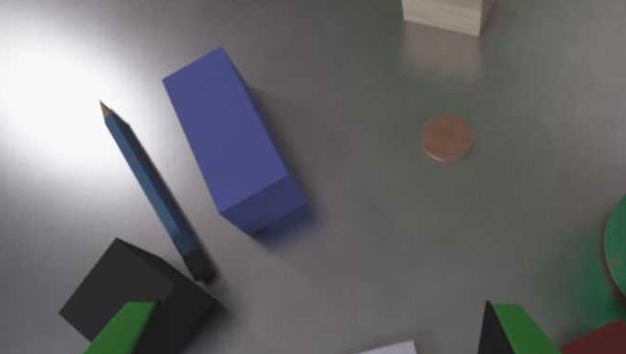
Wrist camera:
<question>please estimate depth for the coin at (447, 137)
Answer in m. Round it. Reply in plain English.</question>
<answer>The scene depth at the coin at (447, 137) is 0.24 meters.</answer>
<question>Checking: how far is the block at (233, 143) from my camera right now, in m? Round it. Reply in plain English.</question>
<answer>The picture puts the block at (233, 143) at a depth of 0.23 meters.</answer>
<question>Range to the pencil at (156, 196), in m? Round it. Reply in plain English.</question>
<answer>From where the picture was taken, the pencil at (156, 196) is about 0.26 meters away.</answer>
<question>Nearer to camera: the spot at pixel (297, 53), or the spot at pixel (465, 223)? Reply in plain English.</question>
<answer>Of the spot at pixel (297, 53) and the spot at pixel (465, 223), nearest the camera position is the spot at pixel (465, 223).</answer>
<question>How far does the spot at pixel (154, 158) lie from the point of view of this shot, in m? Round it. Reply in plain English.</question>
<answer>Judging by eye, the spot at pixel (154, 158) is 0.28 meters from the camera.</answer>
